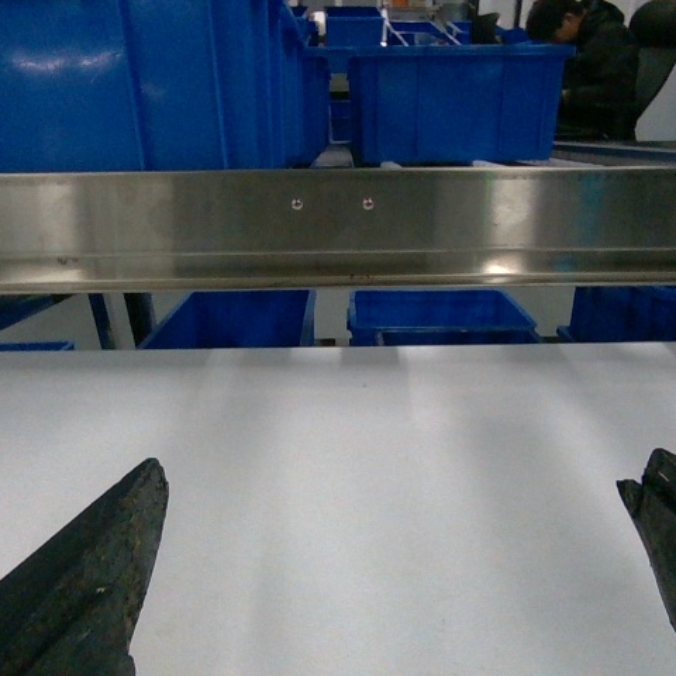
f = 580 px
Q1. Which way should I jog the tool to line it up with the rail near (342, 211), left or right?
(a) left
(b) right
A1. (a)

